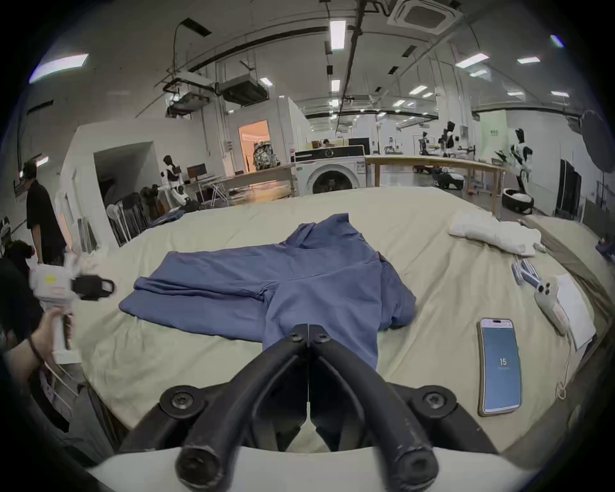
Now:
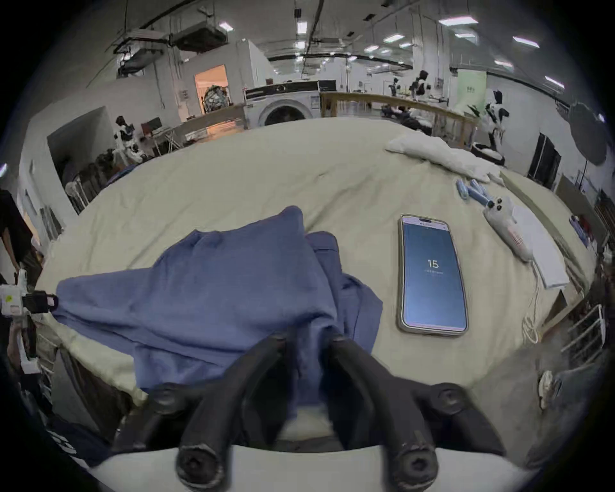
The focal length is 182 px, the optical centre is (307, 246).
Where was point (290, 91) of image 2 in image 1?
[337, 156]
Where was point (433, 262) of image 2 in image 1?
[503, 360]
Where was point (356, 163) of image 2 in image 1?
[431, 256]
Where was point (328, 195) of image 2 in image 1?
[419, 301]
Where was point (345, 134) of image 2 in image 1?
[405, 212]
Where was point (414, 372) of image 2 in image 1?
out of view
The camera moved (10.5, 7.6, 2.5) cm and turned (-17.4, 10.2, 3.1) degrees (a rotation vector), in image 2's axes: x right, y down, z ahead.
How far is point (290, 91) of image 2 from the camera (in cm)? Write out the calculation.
In image 1: (337, 156)
Lens distortion: too large to triangulate
Depth ≈ 109.6 cm
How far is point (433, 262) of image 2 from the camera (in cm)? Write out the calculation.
In image 1: (503, 360)
Lens distortion: too large to triangulate
Depth ≈ 17.1 cm
